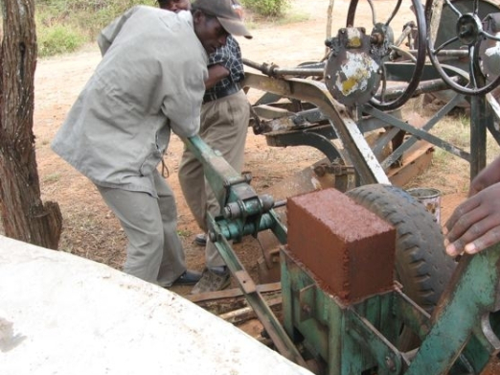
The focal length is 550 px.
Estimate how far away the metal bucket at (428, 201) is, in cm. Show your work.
Opposite edges: (407, 189), (440, 223)
True size ≈ 30.5 cm
Size in the image = √((440 - 407)² + (223 - 189)²) = 47 px
Distance from the camera = focal length × true size / size in the image = 550 × 30.5 / 47 = 356.9 cm
